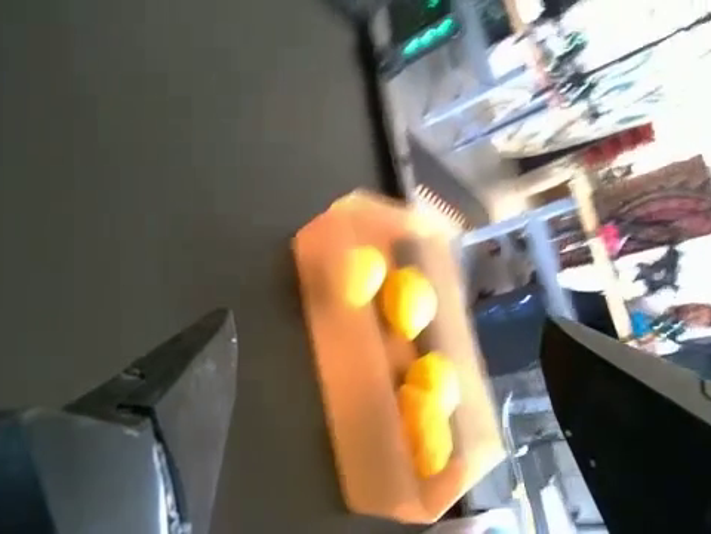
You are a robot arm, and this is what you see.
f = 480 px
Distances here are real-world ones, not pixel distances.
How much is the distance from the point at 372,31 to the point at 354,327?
~52.2 centimetres
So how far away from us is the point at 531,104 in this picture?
~410.4 centimetres
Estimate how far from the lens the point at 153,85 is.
~34.9 centimetres
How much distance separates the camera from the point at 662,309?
~347.2 centimetres
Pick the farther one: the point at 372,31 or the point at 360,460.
the point at 372,31
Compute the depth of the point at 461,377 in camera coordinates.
~51.9 centimetres
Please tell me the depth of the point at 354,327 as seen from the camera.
~38.5 centimetres
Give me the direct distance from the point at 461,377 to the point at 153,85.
~39.9 centimetres
